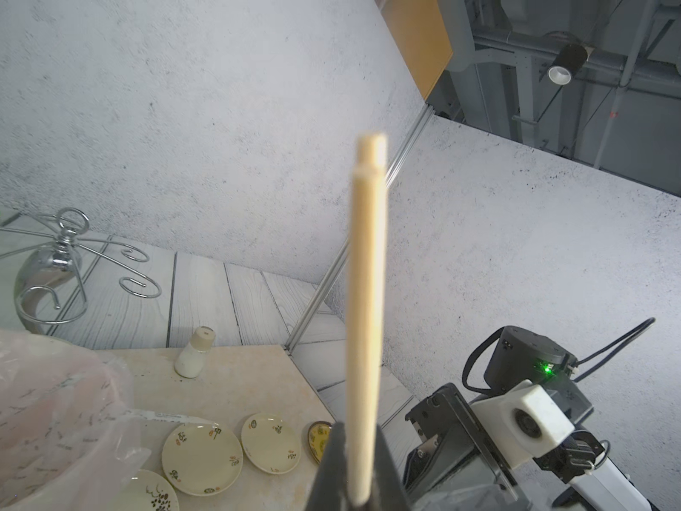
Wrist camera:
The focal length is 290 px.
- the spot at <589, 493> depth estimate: 35.0 cm.
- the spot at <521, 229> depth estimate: 74.1 cm.
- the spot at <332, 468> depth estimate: 6.9 cm.
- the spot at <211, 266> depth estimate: 74.6 cm.
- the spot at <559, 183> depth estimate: 71.2 cm.
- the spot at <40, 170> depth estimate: 46.4 cm.
